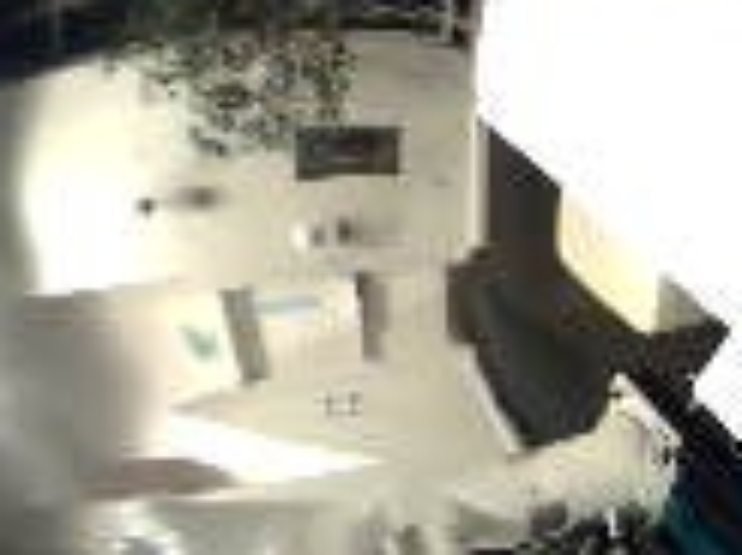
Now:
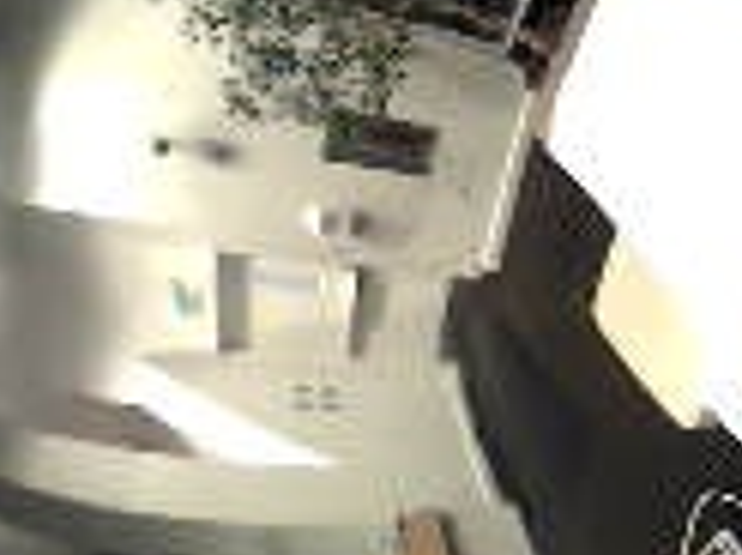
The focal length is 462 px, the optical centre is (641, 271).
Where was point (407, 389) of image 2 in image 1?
[428, 377]
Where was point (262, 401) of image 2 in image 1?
[295, 421]
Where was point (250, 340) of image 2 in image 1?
[270, 367]
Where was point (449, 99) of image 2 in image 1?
[402, 95]
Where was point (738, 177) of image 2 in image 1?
[594, 87]
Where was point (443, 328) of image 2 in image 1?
[449, 312]
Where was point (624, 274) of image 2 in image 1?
[574, 211]
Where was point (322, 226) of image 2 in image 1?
[312, 242]
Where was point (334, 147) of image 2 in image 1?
[305, 166]
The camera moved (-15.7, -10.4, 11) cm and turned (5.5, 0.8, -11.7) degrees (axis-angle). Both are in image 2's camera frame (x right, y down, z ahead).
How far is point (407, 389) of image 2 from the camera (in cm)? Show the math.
Same point in image 1: (428, 377)
Lens distortion: too large to triangulate
Estimated depth ≈ 358.8 cm
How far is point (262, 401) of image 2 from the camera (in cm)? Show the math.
Same point in image 1: (295, 421)
Lens distortion: too large to triangulate
Estimated depth ≈ 293.4 cm
